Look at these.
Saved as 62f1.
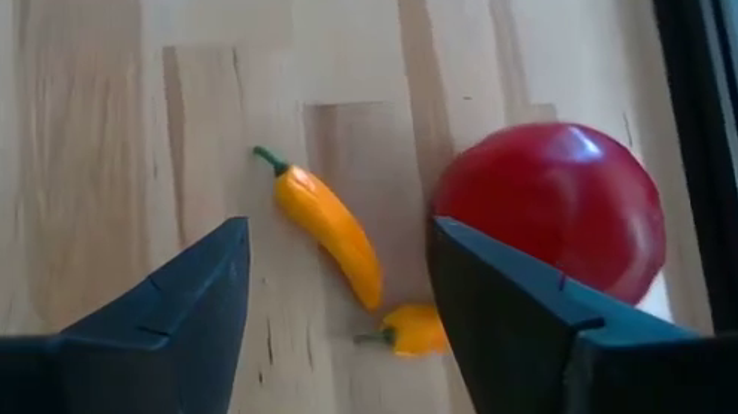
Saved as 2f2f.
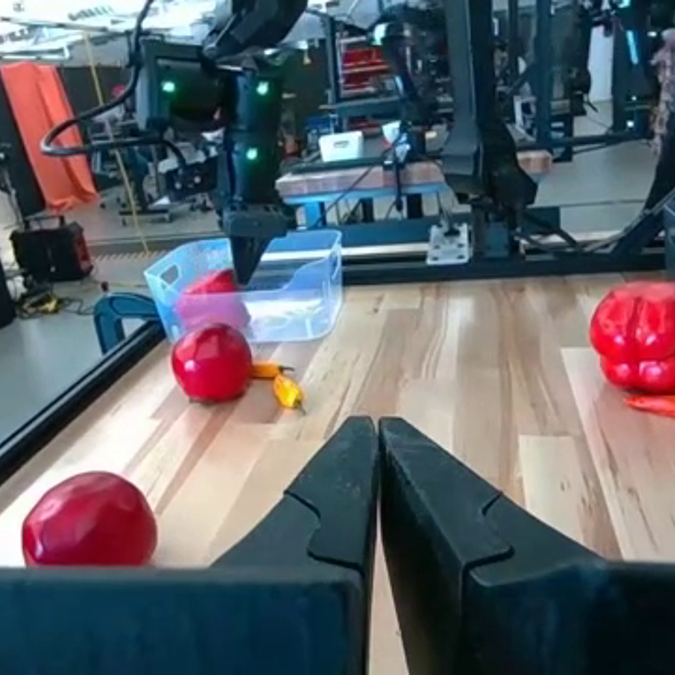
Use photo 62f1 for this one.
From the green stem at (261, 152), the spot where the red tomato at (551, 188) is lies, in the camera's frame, 3.3 inches to the right, 0.4 inches down and 1.0 inches back.
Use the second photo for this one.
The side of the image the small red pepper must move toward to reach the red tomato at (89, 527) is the left.
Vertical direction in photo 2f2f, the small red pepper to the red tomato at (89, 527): down.
